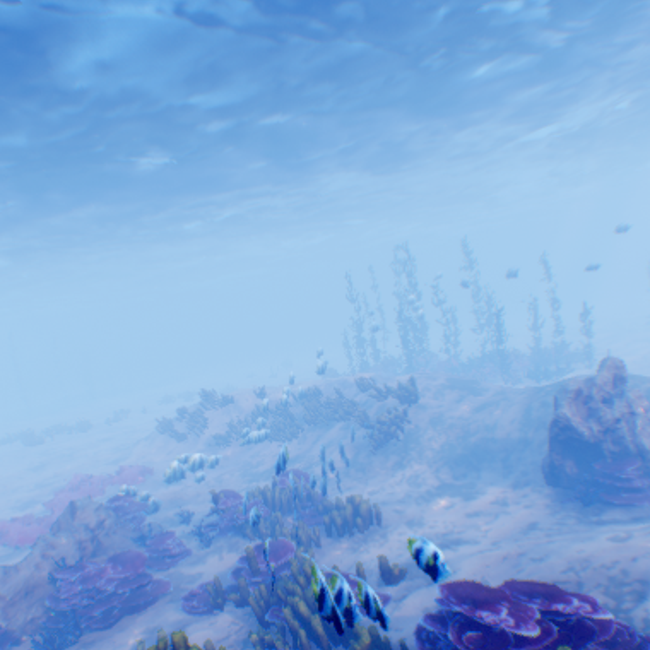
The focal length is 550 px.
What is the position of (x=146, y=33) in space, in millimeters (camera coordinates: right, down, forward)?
(-4534, -7094, 14622)

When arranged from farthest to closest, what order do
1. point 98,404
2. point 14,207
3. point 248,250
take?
point 248,250 > point 98,404 > point 14,207

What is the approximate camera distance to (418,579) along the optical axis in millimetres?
8787

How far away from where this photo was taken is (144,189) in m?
28.1

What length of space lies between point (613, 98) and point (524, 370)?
13965 mm

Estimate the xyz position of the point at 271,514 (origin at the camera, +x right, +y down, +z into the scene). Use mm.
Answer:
(-1376, 4815, 13179)

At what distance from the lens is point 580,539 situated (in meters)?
8.62

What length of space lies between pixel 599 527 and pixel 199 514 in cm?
1052

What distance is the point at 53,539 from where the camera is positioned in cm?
1094

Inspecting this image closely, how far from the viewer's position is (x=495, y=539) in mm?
10222

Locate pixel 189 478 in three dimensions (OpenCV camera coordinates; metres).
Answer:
(-5.15, 5.82, 19.62)

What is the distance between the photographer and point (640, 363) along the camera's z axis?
89.2 ft

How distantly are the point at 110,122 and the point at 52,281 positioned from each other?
38.2 meters

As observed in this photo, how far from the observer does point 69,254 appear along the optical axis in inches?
1597

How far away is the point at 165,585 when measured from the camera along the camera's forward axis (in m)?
10.5

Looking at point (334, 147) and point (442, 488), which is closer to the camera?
point (442, 488)

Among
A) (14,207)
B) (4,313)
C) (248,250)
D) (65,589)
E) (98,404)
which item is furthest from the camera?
(4,313)

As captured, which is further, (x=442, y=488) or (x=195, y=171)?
(x=195, y=171)

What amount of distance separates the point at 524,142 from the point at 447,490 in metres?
27.9

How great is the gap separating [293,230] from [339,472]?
37.0m

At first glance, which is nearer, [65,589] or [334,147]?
[65,589]

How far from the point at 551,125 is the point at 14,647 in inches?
1365

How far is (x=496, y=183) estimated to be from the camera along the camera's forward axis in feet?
163
